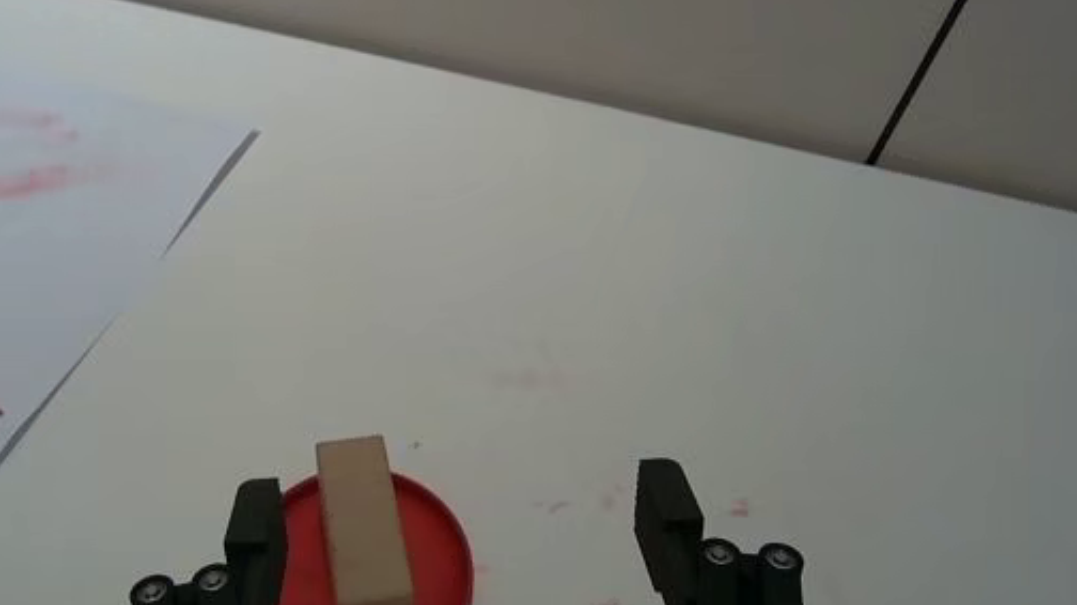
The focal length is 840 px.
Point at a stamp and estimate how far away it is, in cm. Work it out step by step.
Position in the image: (360, 541)
Edges: (327, 549), (403, 538)
Size in the image = √((403 − 327)² + (549 − 538)²) = 77 px
Real size ≈ 1.8 cm
Depth = focal length × real size ÷ size in the image = 840 × 1.8 ÷ 77 = 19.6 cm
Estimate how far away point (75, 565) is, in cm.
23.3
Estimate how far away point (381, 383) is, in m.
0.290
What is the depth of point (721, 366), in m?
0.311
